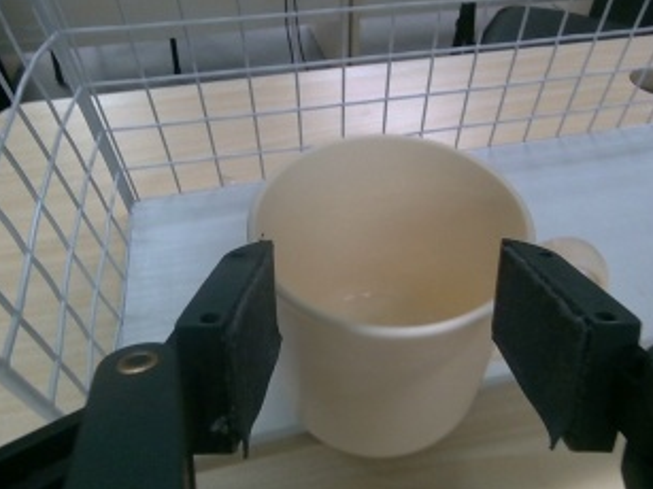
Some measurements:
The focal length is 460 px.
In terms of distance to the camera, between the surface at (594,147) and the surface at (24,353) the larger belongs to the surface at (594,147).
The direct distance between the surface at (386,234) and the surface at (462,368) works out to 7.6 centimeters.
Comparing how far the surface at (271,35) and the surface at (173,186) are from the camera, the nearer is the surface at (173,186).
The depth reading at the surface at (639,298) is 22.4 centimeters.
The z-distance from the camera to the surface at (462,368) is 13.6 centimeters.
